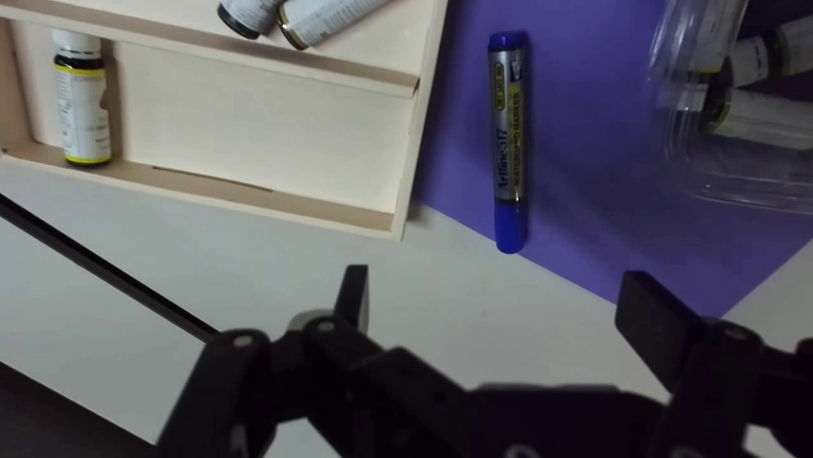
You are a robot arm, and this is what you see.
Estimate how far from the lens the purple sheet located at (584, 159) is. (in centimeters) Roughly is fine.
Around 27 cm.
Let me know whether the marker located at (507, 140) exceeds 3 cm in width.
No.
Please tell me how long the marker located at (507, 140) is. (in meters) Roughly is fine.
Around 0.13 m.
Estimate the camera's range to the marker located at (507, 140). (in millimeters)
Around 255 mm.
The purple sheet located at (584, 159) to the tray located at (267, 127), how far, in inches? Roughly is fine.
Around 7 in.
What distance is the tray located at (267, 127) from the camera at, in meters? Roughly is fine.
Around 0.28 m.
